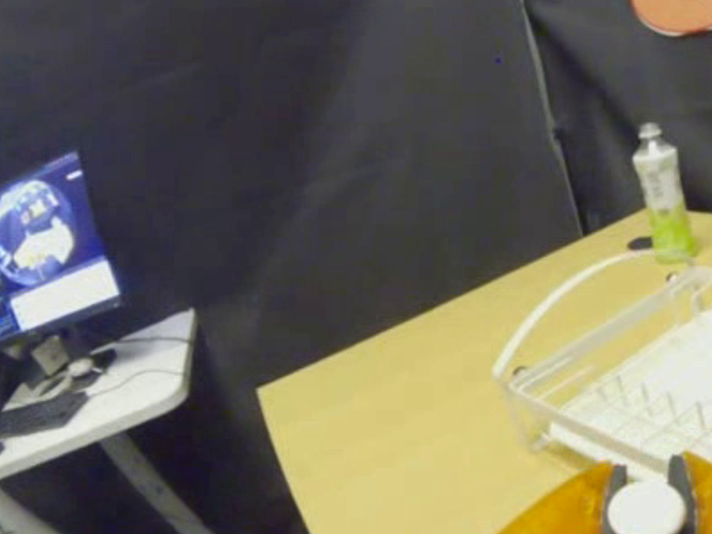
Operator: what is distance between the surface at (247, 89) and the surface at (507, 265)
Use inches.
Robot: about 26.1 inches
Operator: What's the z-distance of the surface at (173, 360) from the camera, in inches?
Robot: about 38.8 inches
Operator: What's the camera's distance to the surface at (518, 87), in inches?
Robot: about 43.1 inches
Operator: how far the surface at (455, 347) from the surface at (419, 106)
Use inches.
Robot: about 22.9 inches
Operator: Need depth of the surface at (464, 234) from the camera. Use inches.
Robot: about 44.8 inches
